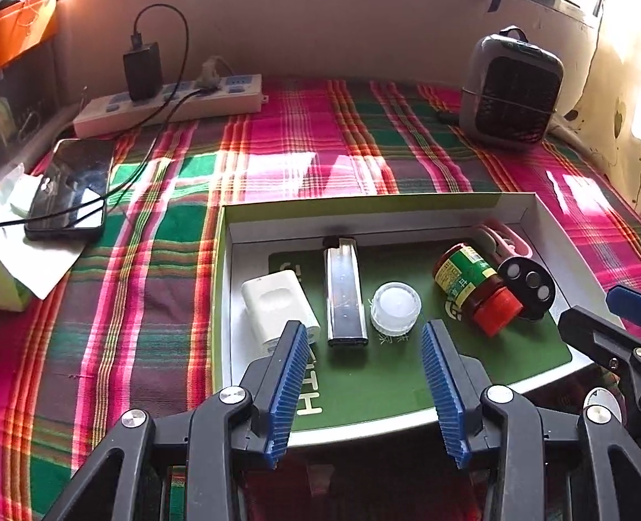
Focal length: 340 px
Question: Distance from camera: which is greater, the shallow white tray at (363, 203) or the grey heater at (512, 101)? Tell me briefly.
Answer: The grey heater is farther.

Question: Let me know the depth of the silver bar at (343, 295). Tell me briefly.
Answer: It's about 19.9 cm away.

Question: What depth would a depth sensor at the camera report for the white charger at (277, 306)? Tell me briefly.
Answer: That's 18.0 cm.

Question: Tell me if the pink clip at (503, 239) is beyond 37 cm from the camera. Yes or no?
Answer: no

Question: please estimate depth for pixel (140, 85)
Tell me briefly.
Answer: Estimated at 34.2 cm.

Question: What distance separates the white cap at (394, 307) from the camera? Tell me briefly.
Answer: Roughly 18.7 cm.

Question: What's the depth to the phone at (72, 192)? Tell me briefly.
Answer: 24.2 cm from the camera.

